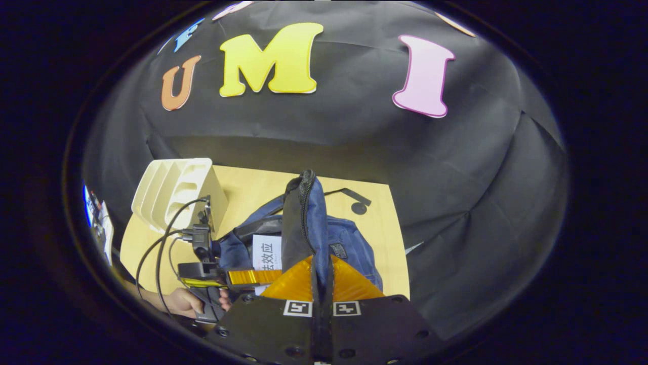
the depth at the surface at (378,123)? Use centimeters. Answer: Approximately 43.0 centimeters.
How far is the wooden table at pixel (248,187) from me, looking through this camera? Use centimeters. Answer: Approximately 60.8 centimeters.
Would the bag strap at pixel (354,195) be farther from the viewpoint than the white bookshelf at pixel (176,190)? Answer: Yes.
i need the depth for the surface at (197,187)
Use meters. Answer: Approximately 0.359 meters.
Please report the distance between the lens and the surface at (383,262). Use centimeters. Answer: Approximately 42.4 centimeters.
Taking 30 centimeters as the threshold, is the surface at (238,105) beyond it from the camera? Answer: Yes.
